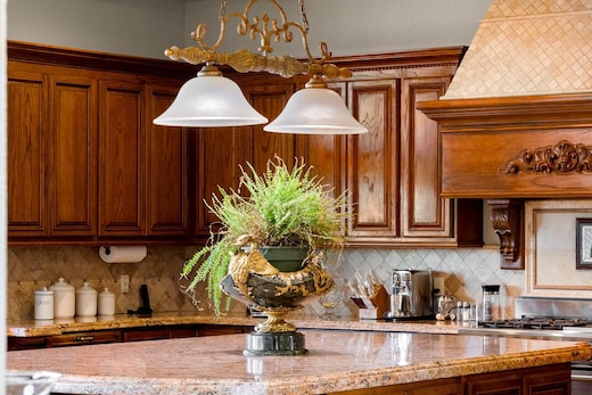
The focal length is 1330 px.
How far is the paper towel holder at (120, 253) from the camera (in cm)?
762.9
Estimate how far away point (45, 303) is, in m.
7.109
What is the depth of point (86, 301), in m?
7.379
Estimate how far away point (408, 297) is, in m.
7.273
